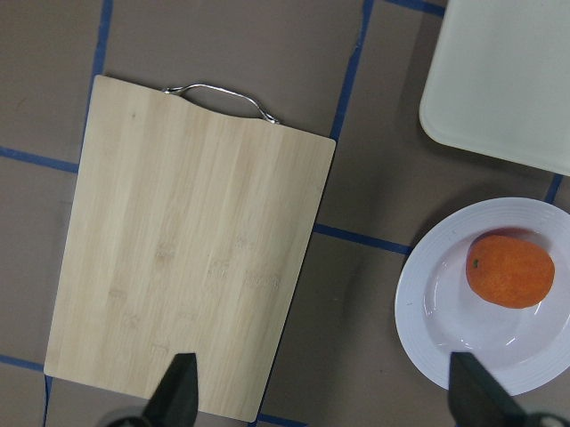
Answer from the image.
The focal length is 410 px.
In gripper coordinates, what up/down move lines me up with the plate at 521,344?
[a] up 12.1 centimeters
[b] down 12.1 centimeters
b
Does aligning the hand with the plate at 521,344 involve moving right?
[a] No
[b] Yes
b
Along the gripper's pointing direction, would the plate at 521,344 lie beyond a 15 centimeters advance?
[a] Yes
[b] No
a
